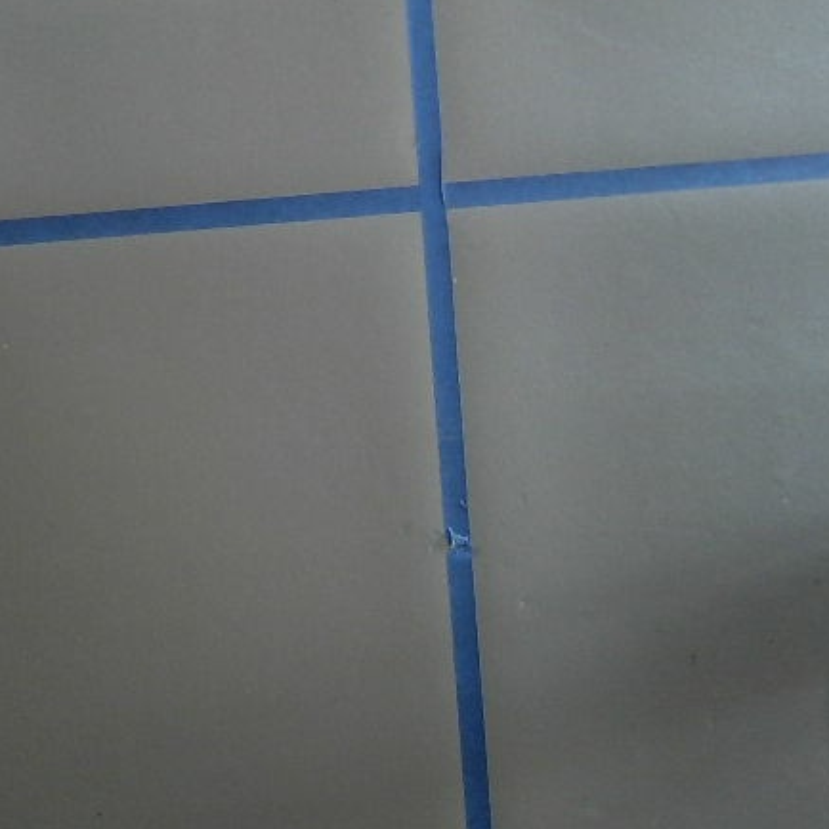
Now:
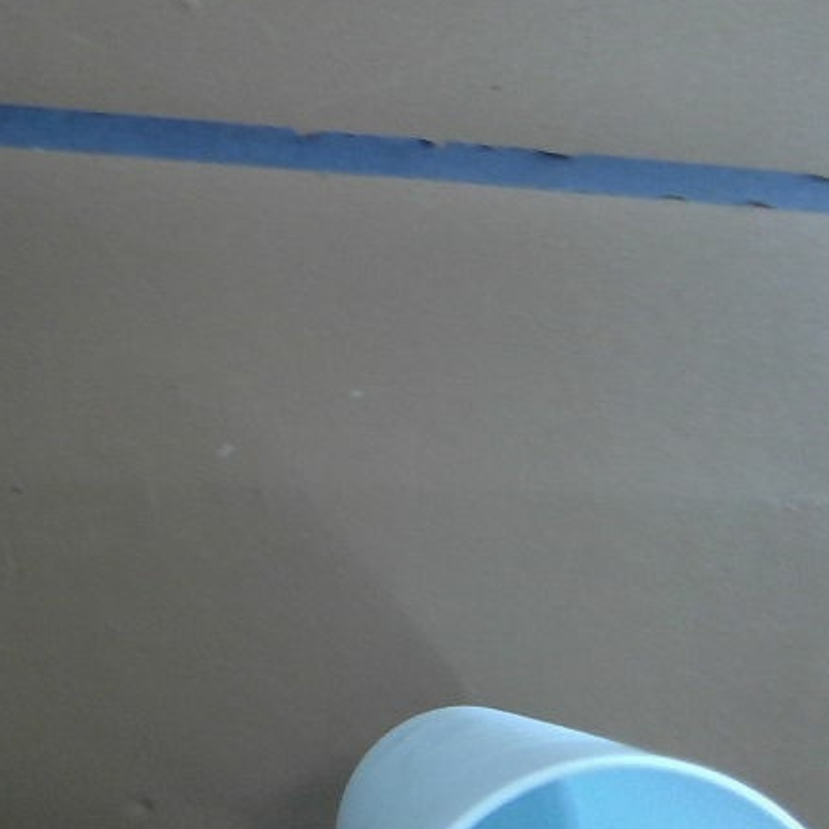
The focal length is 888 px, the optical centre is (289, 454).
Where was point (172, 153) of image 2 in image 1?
out of view
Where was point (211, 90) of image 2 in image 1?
out of view
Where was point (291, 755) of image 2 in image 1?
out of view
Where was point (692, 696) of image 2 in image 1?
out of view
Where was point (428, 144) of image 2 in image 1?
out of view
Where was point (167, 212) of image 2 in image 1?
out of view
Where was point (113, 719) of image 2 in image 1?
out of view
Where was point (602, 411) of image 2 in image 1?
out of view
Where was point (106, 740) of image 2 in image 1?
out of view
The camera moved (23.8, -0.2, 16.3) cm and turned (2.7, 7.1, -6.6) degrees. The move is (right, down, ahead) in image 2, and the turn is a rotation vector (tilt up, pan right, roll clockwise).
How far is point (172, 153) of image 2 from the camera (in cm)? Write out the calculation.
Same point in image 1: out of view, so can't triangulate
Depth by eye ≈ 20.8 cm
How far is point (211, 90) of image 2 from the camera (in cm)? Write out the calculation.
Same point in image 1: out of view, so can't triangulate
Depth by eye ≈ 20.9 cm
